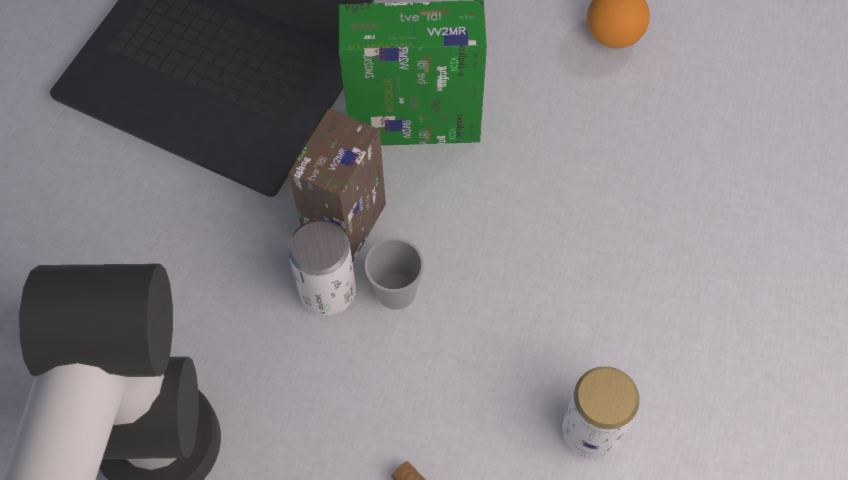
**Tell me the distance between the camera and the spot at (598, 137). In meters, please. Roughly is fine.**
Looking through the camera, the spot at (598, 137) is about 1.4 m away.

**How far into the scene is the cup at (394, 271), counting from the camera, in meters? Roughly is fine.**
The distance between the camera and the cup at (394, 271) comes out to 1.3 m.

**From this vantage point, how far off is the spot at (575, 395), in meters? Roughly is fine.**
By my estimate, the spot at (575, 395) is 1.1 m from the camera.

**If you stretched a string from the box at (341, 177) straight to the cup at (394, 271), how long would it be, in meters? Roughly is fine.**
Between the box at (341, 177) and the cup at (394, 271), the distance is 0.2 m.

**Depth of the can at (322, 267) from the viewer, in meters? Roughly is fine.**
The z-distance from the camera to the can at (322, 267) is 1.2 m.

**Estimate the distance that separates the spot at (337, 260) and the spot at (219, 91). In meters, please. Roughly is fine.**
Going straight from the spot at (337, 260) to the spot at (219, 91) covers 0.3 m.

